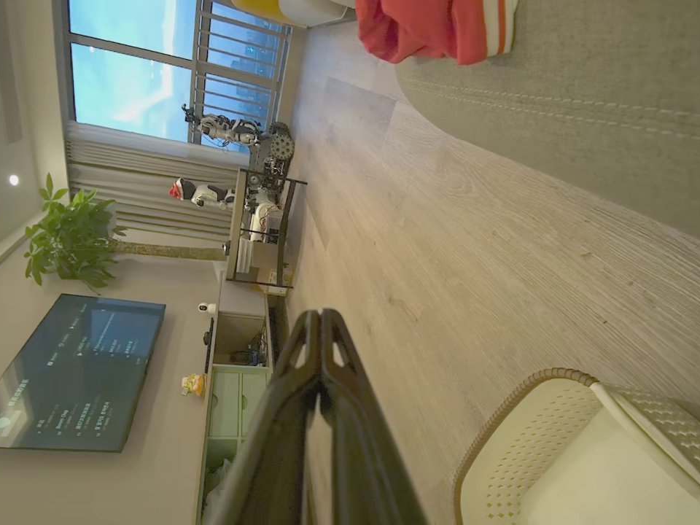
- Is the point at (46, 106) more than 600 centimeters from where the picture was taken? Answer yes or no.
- No.
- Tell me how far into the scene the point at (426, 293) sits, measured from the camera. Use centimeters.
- Approx. 92.2 centimeters.
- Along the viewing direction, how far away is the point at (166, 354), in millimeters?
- Approx. 2303 millimeters.
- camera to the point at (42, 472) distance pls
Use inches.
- Approx. 61.4 inches.
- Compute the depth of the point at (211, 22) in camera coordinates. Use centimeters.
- Approx. 320.2 centimeters.
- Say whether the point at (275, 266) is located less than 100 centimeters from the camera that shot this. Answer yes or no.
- No.
